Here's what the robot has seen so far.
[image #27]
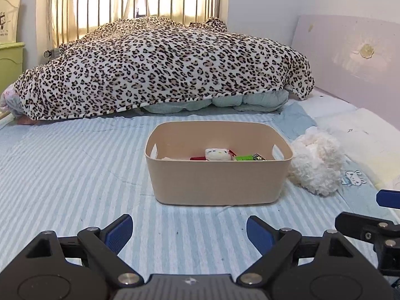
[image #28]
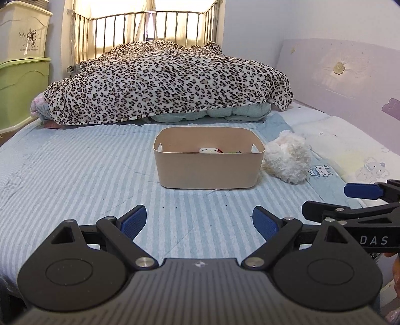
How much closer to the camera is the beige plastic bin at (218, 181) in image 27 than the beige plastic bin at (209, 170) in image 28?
8.3 centimeters
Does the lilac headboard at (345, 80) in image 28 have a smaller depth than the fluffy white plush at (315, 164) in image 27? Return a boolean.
False
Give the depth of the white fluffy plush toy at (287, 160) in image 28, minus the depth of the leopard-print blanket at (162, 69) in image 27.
-22.7 centimeters
